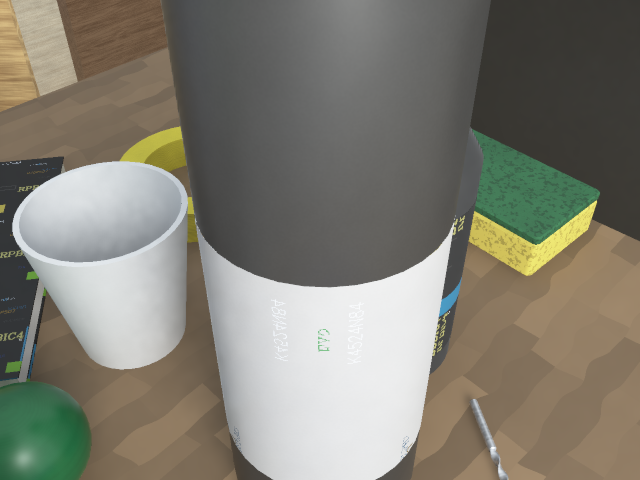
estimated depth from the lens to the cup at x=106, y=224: 37.6 centimetres.
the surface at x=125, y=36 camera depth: 199.3 centimetres.
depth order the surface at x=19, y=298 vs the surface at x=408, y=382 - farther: The surface at x=19, y=298.
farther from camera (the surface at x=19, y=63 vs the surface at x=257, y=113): The surface at x=19, y=63.
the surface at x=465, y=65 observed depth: 16.6 centimetres.
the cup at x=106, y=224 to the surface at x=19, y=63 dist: 97.6 centimetres.
